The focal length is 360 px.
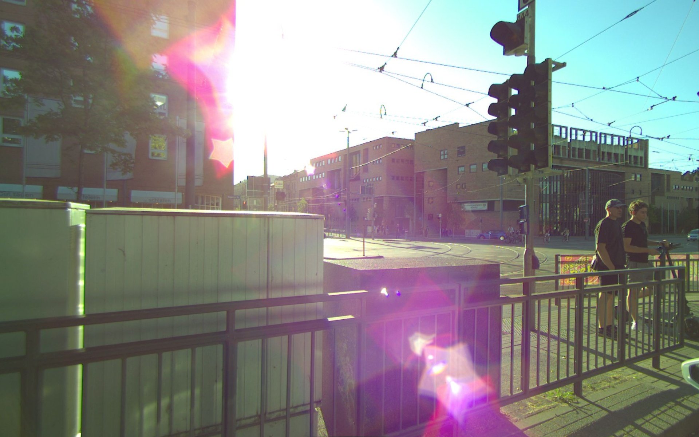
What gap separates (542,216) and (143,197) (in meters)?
63.8

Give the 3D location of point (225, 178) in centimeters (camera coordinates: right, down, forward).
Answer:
(-972, -314, 2740)

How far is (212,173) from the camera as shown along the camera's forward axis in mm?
26929

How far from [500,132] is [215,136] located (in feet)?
84.2

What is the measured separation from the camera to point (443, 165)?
7216cm

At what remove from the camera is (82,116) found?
12.2 meters

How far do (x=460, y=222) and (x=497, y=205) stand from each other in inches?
305

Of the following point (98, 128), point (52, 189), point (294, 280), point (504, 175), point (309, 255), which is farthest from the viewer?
point (52, 189)

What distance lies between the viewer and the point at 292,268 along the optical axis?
1247 cm

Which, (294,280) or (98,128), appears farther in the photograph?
(98,128)

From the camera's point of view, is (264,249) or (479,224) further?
(479,224)

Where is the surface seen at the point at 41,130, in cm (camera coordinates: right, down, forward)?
(-1012, -283, 1166)

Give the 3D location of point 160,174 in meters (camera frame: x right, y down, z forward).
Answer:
(-13.51, -3.15, 25.31)

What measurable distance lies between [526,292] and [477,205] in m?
60.3

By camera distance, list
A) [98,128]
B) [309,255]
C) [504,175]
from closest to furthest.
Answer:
[504,175]
[98,128]
[309,255]

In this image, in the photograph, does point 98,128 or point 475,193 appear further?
point 475,193

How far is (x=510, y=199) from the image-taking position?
221 feet

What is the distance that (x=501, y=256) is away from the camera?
17.7m

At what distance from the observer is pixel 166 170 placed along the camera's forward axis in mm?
25495

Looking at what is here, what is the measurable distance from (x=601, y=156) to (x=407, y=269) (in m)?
77.8

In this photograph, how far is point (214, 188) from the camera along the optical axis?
2701cm

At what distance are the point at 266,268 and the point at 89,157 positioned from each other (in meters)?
18.6

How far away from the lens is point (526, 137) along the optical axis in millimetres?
4732
